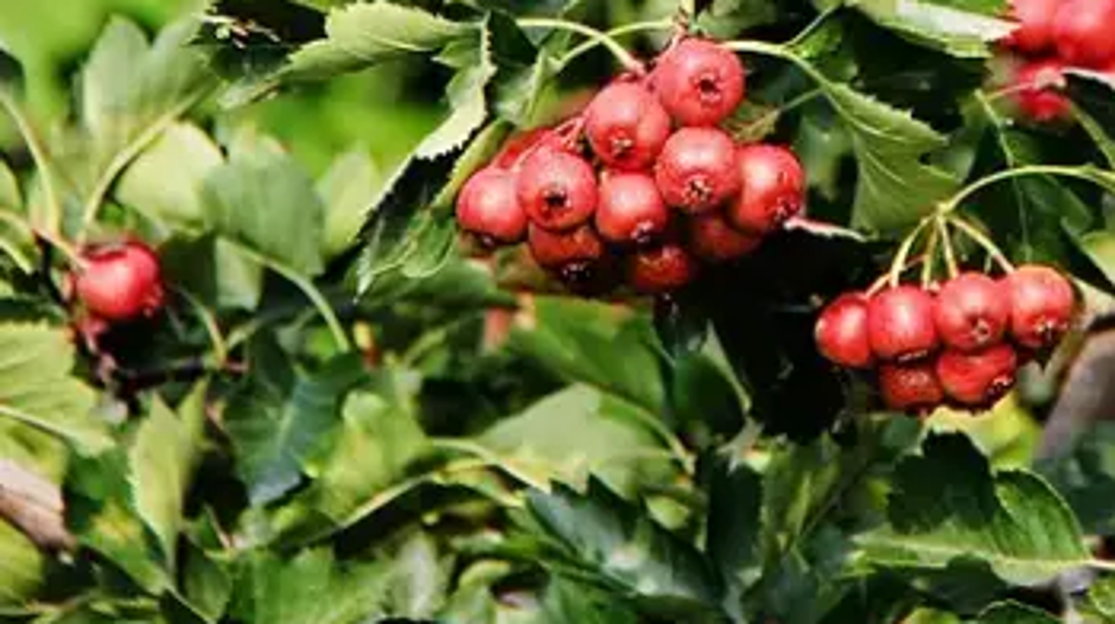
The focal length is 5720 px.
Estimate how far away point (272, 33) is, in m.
1.380
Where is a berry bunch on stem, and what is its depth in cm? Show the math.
Pixel: (638, 179)
Endpoints: (463, 227), (788, 148)
Size in the image = sqrt((788 - 463)^2 + (227 - 148)^2) = 334 px
Real size ≈ 7.8 cm
Distance = focal length * real size / size in the image = 5720 * 7.8 / 334 = 133.6 cm
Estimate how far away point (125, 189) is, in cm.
156.0
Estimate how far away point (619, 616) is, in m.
1.450
